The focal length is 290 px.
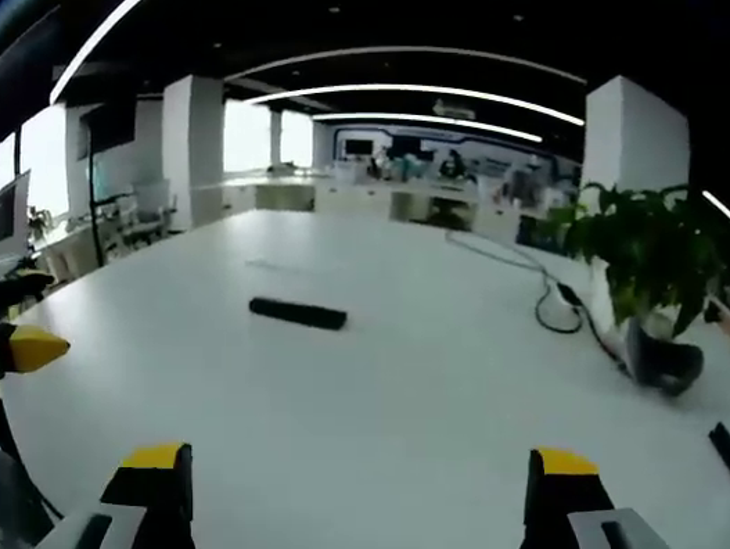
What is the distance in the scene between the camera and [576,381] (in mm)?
298

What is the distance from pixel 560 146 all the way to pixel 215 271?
561.0 cm

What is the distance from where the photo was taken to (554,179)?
4120 millimetres

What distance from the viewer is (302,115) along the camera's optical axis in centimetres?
531.7

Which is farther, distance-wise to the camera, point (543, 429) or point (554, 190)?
point (554, 190)

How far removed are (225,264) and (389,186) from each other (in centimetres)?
240.6

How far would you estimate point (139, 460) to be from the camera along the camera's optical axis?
63 millimetres

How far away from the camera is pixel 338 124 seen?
544.7 centimetres

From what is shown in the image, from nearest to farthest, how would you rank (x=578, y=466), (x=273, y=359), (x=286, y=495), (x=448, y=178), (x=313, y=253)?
(x=578, y=466)
(x=286, y=495)
(x=273, y=359)
(x=313, y=253)
(x=448, y=178)

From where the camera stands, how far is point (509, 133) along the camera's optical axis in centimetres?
445.2

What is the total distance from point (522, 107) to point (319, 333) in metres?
5.493

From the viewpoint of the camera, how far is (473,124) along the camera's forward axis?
15.105ft

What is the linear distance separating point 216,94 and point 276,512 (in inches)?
180.85

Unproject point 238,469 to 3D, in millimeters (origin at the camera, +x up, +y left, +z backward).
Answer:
(-154, 102, -182)

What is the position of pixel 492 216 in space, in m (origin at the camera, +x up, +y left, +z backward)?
(0.534, -1.133, -2.423)

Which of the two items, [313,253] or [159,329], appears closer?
[159,329]

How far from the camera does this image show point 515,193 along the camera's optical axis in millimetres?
2733

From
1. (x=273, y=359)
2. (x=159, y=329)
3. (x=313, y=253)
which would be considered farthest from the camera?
(x=313, y=253)

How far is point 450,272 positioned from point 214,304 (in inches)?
18.77

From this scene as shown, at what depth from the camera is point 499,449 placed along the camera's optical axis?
0.703 ft

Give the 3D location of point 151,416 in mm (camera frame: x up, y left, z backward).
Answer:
(-136, 215, -211)

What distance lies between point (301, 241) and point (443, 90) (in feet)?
14.366

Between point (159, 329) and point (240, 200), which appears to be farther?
point (240, 200)
